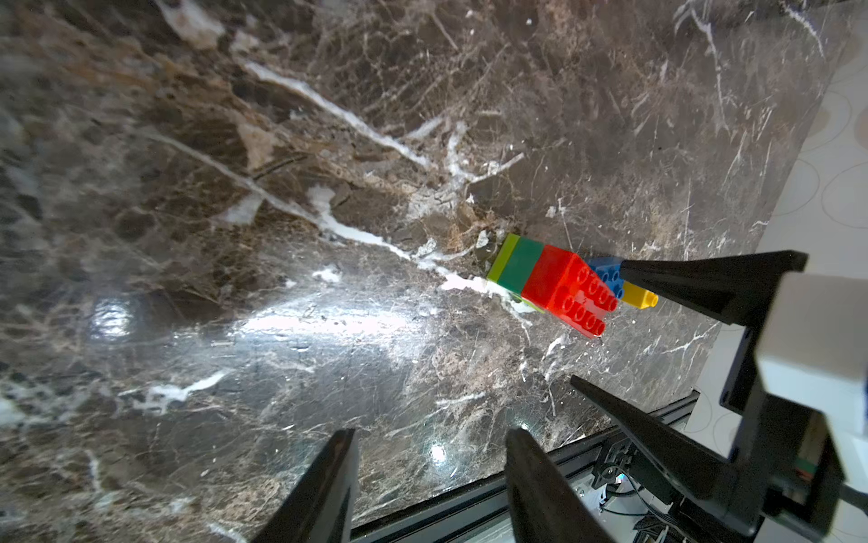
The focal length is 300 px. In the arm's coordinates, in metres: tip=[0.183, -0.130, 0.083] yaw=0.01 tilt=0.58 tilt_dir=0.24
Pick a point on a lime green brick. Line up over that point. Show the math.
Lime green brick: at (513, 238)
Going straight down, the gripper lands at: (350, 332)
Error right in the picture: about 0.105 m
Error up in the picture: about 0.033 m
Picture right, in the arm's axes = (cos(yaw), sin(yaw)) = (cos(0.01), sin(0.01)) = (1.000, 0.010)
Picture up, in the arm's axes = (-sin(yaw), cos(yaw)) = (-0.010, 1.000)
Move = error right * picture right + error up * picture up = 0.105 * (1.000, 0.010) + 0.033 * (-0.010, 1.000) = (0.105, 0.034) m
New position = tip + move = (0.183, -0.130) + (0.105, 0.034) = (0.288, -0.096) m
Length of the move = sqrt(0.105^2 + 0.034^2) = 0.110 m
Already lined up (within 0.02 m)? 0.110 >= 0.02, so no
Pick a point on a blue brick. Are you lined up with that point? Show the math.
Blue brick: at (607, 266)
Going straight down, the gripper lands at: (350, 332)
Error right in the picture: about 0.202 m
Error up in the picture: about 0.001 m
Picture right, in the arm's axes = (cos(yaw), sin(yaw)) = (cos(0.01), sin(0.01)) = (1.000, 0.010)
Picture up, in the arm's axes = (-sin(yaw), cos(yaw)) = (-0.010, 1.000)
Move = error right * picture right + error up * picture up = 0.202 * (1.000, 0.010) + 0.001 * (-0.010, 1.000) = (0.202, 0.003) m
New position = tip + move = (0.183, -0.130) + (0.202, 0.003) = (0.385, -0.127) m
Length of the move = sqrt(0.202^2 + 0.003^2) = 0.202 m
Lined up (within 0.02 m)? 0.202 >= 0.02, so no
